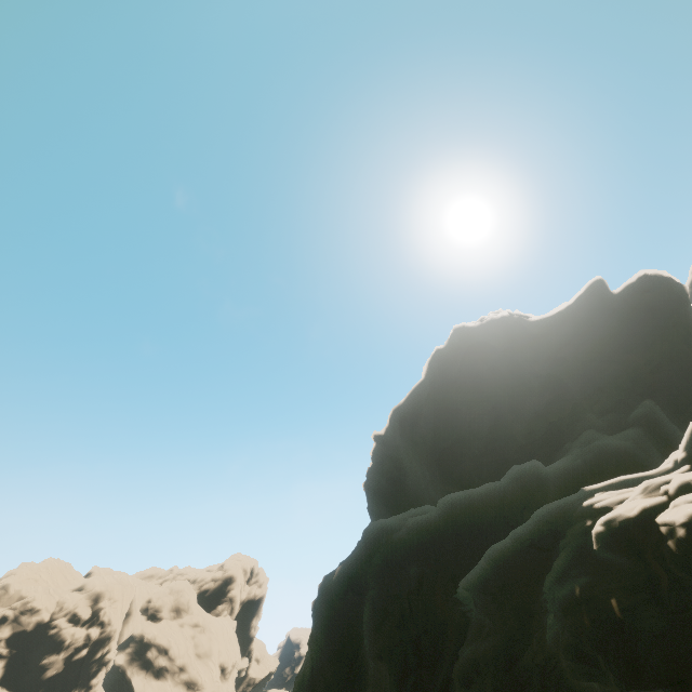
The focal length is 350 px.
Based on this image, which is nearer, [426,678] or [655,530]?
[655,530]

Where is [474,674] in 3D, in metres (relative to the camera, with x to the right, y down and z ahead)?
(5.81, 14.89, 15.70)

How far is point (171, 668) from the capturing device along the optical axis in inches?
3044

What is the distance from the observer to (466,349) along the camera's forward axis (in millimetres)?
41812

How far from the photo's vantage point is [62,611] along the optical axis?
65688 millimetres

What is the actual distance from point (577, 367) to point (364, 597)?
32265mm

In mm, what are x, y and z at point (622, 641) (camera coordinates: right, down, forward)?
(7797, 8347, 9766)

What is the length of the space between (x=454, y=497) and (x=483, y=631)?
26.7 ft

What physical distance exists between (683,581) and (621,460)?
17550mm

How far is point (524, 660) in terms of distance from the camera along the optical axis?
13703 millimetres

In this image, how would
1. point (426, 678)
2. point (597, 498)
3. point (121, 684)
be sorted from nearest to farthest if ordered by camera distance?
point (597, 498)
point (426, 678)
point (121, 684)

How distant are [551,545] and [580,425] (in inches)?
792

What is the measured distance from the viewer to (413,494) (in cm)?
4600

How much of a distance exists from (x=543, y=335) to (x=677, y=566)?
1331 inches

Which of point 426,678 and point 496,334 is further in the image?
point 496,334

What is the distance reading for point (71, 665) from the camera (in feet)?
195

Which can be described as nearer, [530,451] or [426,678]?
[426,678]

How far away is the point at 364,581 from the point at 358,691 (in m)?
6.36

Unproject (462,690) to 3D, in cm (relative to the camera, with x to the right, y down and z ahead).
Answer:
(539, 1596, 1603)

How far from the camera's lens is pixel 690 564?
9.61 meters

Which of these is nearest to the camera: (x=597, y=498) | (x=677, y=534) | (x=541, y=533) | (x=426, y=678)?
(x=677, y=534)

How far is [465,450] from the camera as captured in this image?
124 ft

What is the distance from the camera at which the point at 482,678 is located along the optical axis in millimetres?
15086
